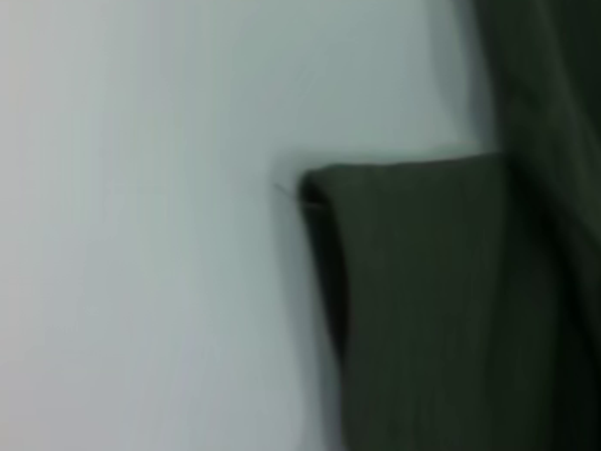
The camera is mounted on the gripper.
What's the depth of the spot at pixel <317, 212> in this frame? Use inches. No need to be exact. Roughly 8 in.
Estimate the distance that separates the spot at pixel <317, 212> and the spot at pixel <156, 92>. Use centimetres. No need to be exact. 4 cm
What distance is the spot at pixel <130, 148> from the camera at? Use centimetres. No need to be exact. 19 cm from the camera.
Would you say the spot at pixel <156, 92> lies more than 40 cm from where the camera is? No
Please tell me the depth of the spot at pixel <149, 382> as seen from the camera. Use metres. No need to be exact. The spot at pixel <149, 382> sits about 0.18 m away.
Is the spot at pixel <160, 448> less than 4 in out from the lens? No
